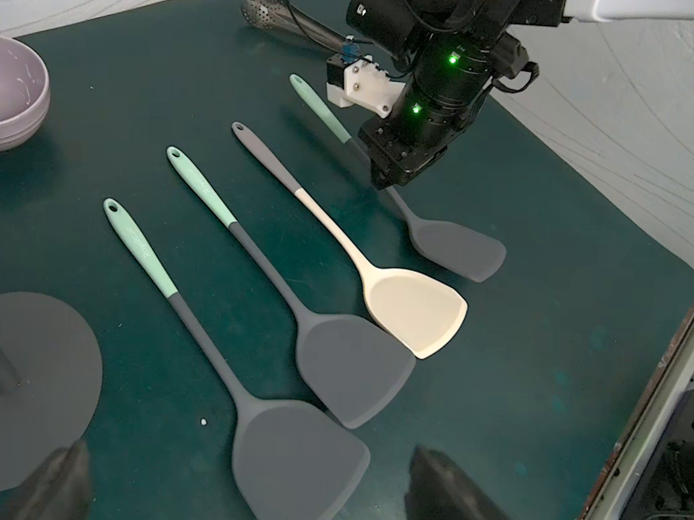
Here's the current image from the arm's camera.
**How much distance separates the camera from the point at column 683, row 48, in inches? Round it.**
About 25 inches from the camera.

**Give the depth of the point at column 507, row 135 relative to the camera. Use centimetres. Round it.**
It's roughly 69 centimetres from the lens.

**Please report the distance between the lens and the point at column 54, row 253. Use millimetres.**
About 351 millimetres.

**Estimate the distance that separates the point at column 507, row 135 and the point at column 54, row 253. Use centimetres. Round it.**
They're about 61 centimetres apart.

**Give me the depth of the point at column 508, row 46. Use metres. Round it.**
It's 0.34 metres away.

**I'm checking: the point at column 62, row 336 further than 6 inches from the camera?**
yep

